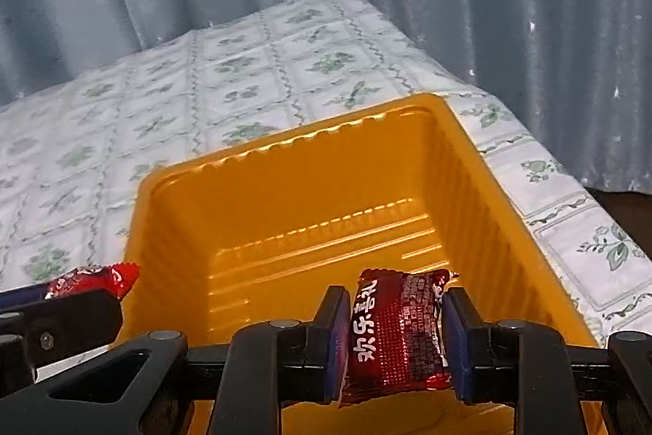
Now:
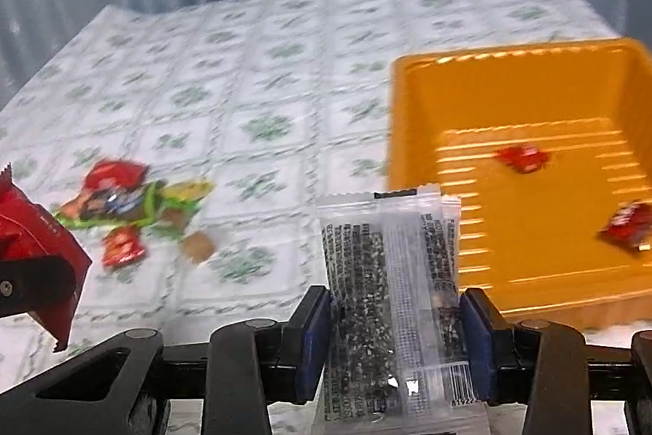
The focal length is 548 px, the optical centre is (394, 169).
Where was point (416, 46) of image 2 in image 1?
[201, 132]
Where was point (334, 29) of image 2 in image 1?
[125, 120]
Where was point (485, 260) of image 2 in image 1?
hidden
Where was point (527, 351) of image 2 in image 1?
on the gripper
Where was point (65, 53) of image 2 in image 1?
out of view
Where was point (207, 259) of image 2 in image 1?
out of view
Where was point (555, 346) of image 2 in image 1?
on the gripper
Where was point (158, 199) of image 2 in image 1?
out of view
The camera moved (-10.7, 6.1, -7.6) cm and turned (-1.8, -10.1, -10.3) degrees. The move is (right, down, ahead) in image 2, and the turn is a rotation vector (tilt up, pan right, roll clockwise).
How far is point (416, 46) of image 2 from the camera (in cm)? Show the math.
Match in image 1: (201, 132)
Lens distortion: too large to triangulate
Estimated depth ≈ 60.3 cm
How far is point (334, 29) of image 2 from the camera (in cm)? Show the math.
Match in image 1: (125, 120)
Lens distortion: too large to triangulate
Estimated depth ≈ 67.5 cm
